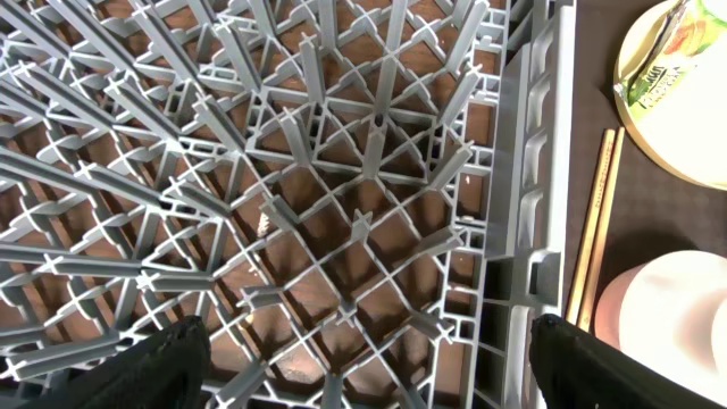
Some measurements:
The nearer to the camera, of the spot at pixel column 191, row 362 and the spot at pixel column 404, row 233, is the spot at pixel column 191, row 362.
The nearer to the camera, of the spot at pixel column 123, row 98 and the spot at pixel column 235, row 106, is the spot at pixel column 123, row 98.
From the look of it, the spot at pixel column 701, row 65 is 321 millimetres from the camera.
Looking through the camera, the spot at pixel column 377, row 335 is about 280 millimetres away.
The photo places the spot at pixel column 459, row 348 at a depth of 279 millimetres.
